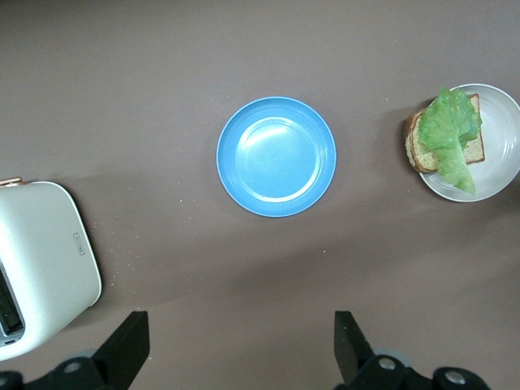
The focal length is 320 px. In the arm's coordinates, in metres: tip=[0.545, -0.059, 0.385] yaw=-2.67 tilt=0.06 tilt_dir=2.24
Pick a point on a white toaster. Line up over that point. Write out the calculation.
White toaster: pixel (41, 265)
Going straight down, the gripper lands at: (253, 202)
Offset right in the picture ≈ -0.285 m
Offset up in the picture ≈ -0.058 m
Picture right, in the arm's axes = (cos(yaw), sin(yaw)) = (cos(-2.67), sin(-2.67)) = (-0.891, -0.454)
Picture up, in the arm's axes = (-sin(yaw), cos(yaw)) = (0.454, -0.891)
Move = offset right · picture right + offset up · picture up = -0.285 · (-0.891, -0.454) + (-0.058) · (0.454, -0.891) = (0.228, 0.181) m
Target = tip + move = (0.545, -0.059) + (0.228, 0.181) = (0.773, 0.122) m
Distance to move = √(0.228² + 0.181²) = 0.291 m
Lined up already (within 0.02 m)? 0.291 ≥ 0.02, so no
